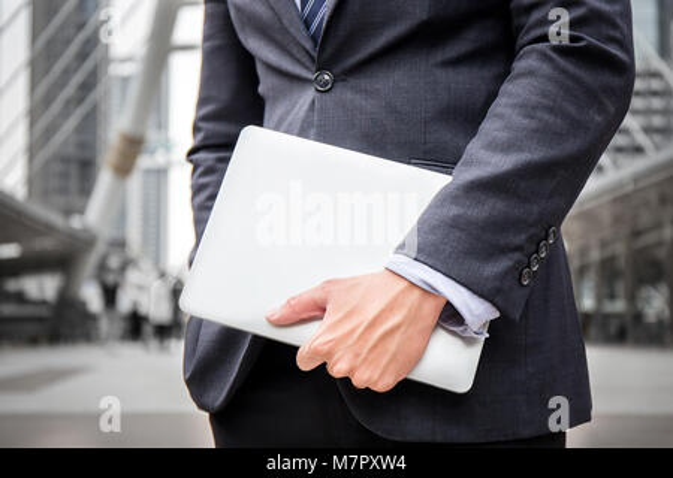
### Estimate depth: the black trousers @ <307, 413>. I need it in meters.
Around 1.39m

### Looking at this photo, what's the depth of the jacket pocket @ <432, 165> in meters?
Around 1.35m

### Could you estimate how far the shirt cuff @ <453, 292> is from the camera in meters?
Around 1.18m

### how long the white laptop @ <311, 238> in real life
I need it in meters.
Around 0.32m

